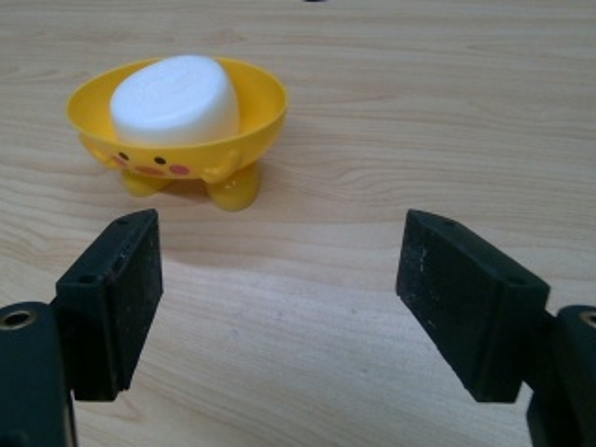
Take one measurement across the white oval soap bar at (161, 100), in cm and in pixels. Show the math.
True size ≈ 6.5 cm
Endpoints: (110, 100), (237, 100)
Size in the image = 237 − 110 = 127 px
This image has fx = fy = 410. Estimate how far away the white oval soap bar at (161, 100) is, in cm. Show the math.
Depth = focal length × true size ÷ size in the image = 410 × 6.5 ÷ 127 = 21.0 cm
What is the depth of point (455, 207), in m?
0.206
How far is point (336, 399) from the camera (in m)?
0.163
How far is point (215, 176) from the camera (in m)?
0.199
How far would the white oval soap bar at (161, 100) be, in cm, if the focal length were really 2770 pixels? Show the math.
Depth = focal length × true size ÷ size in the image = 2770 × 6.5 ÷ 127 = 141.8 cm
